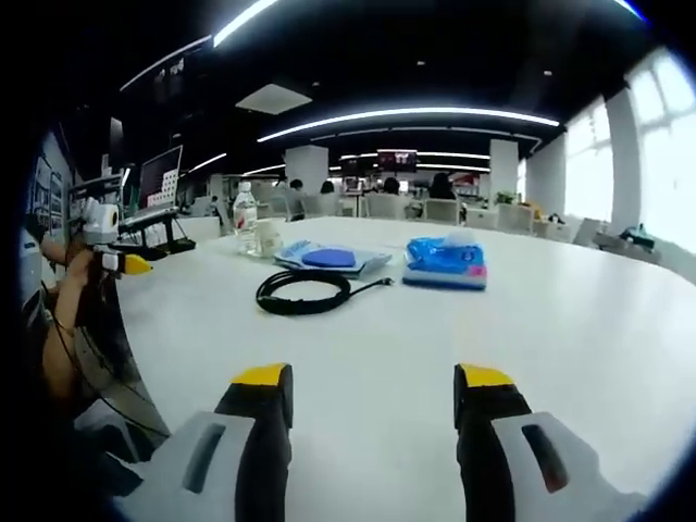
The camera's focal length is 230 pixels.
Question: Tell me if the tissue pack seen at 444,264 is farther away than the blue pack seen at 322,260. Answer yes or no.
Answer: no

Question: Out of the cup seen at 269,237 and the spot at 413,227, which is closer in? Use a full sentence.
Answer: Of the cup seen at 269,237 and the spot at 413,227, the shallower in depth is the cup seen at 269,237.

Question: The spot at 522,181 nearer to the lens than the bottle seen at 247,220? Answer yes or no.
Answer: no

